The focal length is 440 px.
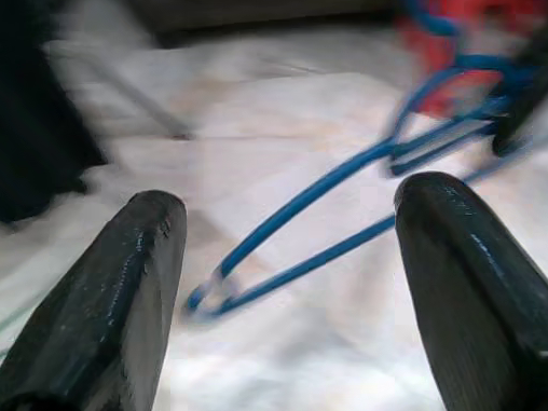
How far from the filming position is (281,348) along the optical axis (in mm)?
851

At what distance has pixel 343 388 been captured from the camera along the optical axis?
0.805 metres

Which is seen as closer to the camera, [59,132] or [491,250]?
[491,250]

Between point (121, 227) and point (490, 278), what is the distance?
0.060 m

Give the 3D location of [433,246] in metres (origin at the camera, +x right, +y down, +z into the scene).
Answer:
(0.029, 0.007, 0.082)

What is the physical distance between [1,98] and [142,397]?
33.98 inches

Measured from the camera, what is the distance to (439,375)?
83 mm

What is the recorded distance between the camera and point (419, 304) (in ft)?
0.302

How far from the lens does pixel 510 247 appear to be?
7.2 cm

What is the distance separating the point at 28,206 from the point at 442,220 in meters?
0.972

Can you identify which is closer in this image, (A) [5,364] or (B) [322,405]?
(A) [5,364]

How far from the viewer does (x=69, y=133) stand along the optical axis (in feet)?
2.830

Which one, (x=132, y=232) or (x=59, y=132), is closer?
(x=132, y=232)

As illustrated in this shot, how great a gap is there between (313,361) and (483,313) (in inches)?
32.17

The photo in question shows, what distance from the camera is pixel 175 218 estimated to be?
9.1 centimetres

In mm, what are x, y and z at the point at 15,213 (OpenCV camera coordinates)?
(-532, 15, 888)

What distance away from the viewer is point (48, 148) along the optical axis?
0.844m

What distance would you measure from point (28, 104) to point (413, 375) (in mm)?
855

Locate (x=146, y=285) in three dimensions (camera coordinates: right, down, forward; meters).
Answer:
(-0.020, 0.012, 0.068)

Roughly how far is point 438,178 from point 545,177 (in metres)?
1.054

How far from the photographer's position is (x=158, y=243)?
3.00 inches
